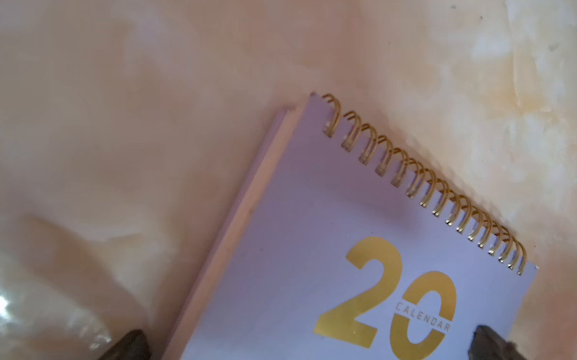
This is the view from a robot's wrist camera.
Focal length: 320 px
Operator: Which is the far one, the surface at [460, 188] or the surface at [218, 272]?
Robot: the surface at [460, 188]
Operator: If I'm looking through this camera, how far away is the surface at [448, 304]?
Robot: 150 mm
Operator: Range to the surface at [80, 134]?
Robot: 84 mm
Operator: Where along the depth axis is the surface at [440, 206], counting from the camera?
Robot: 136 mm
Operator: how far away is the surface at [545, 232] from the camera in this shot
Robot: 177 mm
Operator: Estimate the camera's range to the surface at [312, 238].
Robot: 111 mm
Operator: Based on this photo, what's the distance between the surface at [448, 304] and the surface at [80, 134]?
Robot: 157 mm
